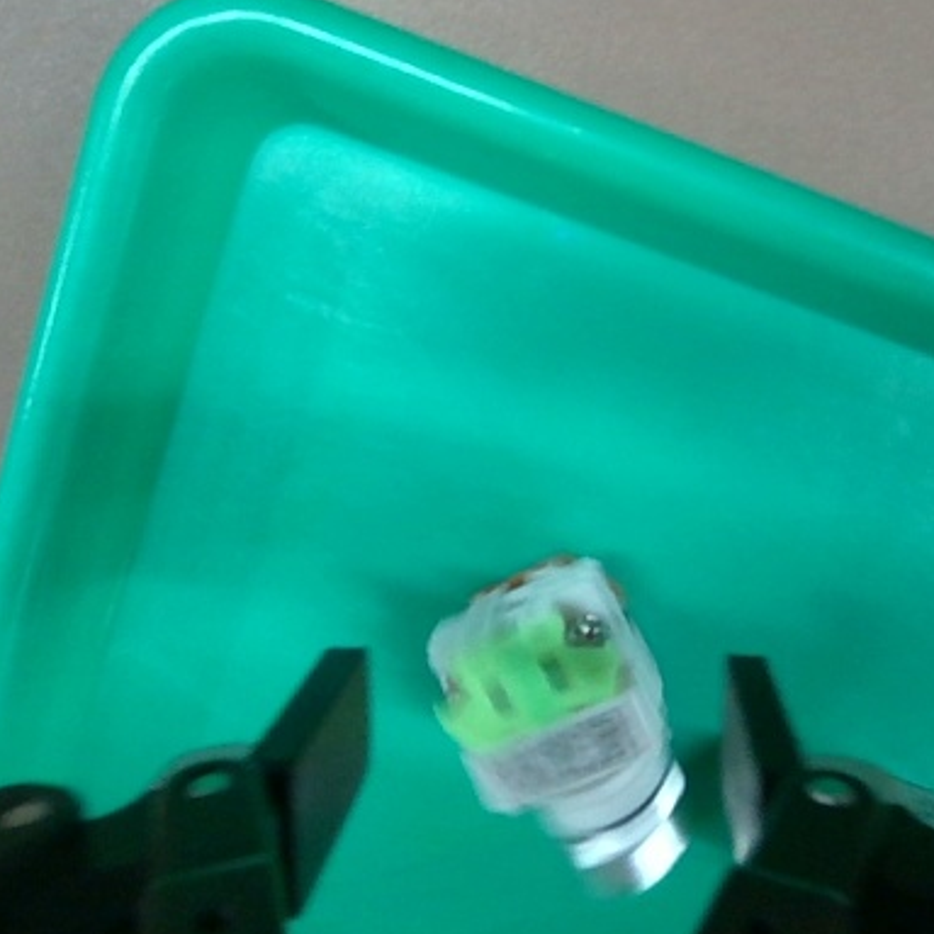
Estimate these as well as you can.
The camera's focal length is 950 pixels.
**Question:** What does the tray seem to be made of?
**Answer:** It seems to be made of smooth, shiny plastic.

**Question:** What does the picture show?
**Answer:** A robot gripper's open black fingers are on either side of a small grey and light green component with a shiny metallic end, lying in a green tray.

